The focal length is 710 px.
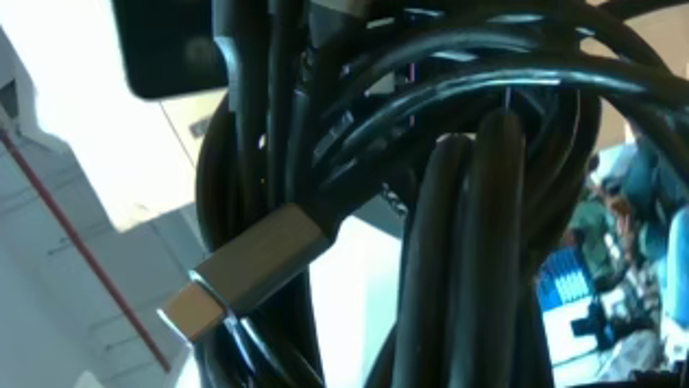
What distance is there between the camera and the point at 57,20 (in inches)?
39.05

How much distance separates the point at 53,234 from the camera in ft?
12.342

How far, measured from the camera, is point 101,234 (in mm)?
3844

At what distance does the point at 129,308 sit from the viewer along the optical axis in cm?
401.1

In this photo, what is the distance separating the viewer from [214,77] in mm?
203

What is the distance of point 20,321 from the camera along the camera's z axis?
11.947 feet

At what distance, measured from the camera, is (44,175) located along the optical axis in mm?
3675

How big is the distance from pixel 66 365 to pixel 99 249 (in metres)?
0.624

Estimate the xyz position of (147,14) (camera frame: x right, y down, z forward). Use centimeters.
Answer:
(-5.0, -4.6, 18.7)

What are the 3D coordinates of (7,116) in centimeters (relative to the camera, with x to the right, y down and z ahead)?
(-158.1, -36.6, 353.1)

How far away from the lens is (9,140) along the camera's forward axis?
11.634ft

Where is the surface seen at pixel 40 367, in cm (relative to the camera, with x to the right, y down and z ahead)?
(-152.2, 87.9, 372.1)

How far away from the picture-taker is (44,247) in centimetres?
373.6
